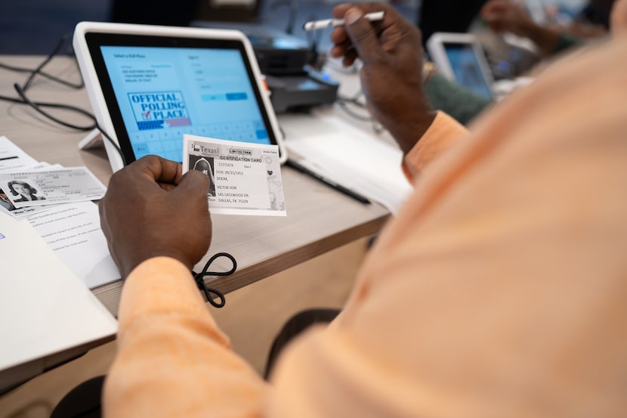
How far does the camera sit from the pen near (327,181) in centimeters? It's 74.9 cm away.
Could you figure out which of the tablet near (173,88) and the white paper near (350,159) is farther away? The white paper is further.
